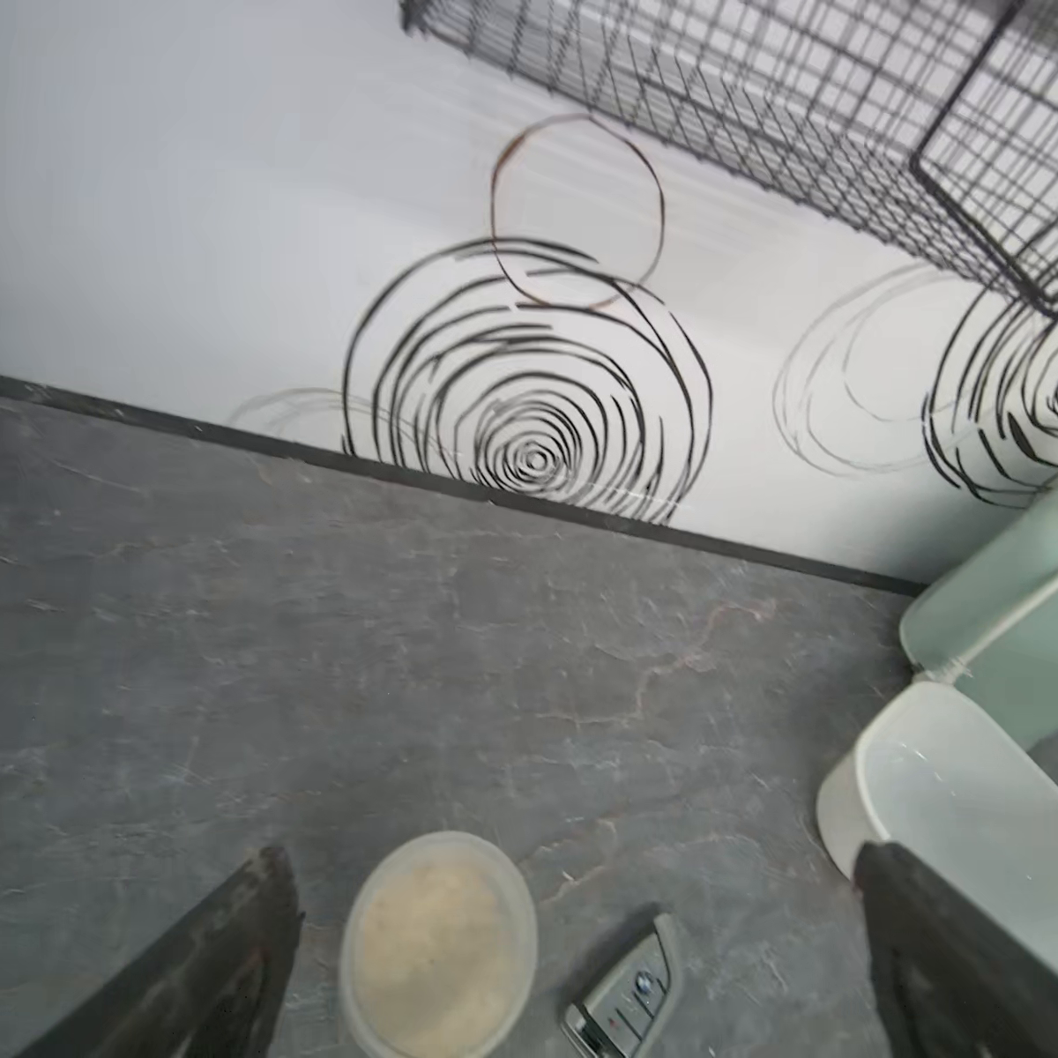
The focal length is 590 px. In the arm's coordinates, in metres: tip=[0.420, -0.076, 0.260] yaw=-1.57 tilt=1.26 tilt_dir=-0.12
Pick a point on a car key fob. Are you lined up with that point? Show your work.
Car key fob: at (614, 1026)
Going straight down, the gripper lands at: (433, 1004)
Gap right in the image ≈ 0.107 m
Gap up in the image ≈ 0.009 m (as if seen from straight overhead; perspective puts the point's pixel below the landing spot)
Image right, in the arm's axes = (cos(yaw), sin(yaw)) = (cos(-1.57), sin(-1.57)) = (0.001, -1.000)
Image up, in the arm's axes = (-sin(yaw), cos(yaw)) = (1.000, 0.001)
Move = gap right × image right + gap up × image up = 0.107 × (0.001, -1.000) + 0.009 × (1.000, 0.001) = (0.009, -0.107) m
New position = tip + move = (0.420, -0.076) + (0.009, -0.107) = (0.429, -0.183) m
Length of the move = √(0.009² + (-0.107)²) = 0.107 m
Lined up (within 0.02 m)? 0.107 ≥ 0.02, so no
